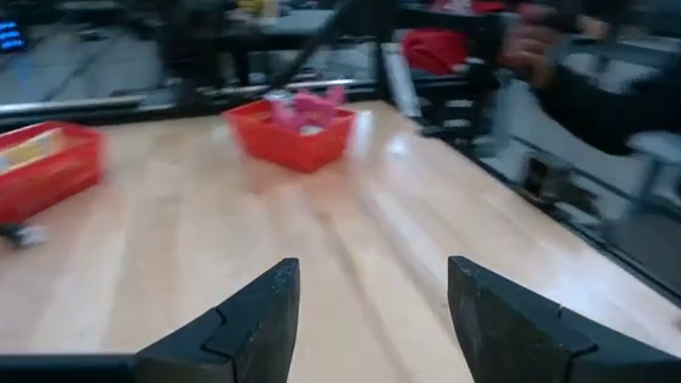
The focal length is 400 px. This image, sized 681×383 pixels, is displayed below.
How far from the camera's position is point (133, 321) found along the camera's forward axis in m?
0.292

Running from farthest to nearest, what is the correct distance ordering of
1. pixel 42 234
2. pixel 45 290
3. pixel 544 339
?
pixel 42 234, pixel 45 290, pixel 544 339

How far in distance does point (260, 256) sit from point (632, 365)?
33.4 cm

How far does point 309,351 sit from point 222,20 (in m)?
0.471

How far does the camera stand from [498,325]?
0.256 ft

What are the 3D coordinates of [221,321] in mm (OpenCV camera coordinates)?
(-21, 23, 68)

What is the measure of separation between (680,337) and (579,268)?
83 mm

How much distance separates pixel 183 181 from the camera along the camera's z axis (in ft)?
1.614

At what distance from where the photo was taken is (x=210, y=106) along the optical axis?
0.715 meters

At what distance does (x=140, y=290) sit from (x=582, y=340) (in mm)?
335

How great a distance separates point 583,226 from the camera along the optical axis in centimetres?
40.4

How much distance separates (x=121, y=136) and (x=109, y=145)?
41 millimetres

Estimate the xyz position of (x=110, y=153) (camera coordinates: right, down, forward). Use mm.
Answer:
(-335, -56, 568)

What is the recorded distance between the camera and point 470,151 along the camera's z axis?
573 mm

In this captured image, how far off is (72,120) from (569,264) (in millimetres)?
744

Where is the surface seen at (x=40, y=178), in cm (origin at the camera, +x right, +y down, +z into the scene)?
(-31.6, -1.3, 40.8)

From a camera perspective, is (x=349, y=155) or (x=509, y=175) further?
(x=349, y=155)

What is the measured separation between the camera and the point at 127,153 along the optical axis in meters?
0.568

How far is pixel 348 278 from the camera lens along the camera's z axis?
33.8 centimetres

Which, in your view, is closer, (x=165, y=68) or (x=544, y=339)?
(x=544, y=339)

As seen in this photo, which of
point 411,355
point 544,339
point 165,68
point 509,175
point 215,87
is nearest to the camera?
point 544,339

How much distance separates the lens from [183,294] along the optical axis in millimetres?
317

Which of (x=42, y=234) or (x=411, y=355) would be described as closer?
(x=411, y=355)
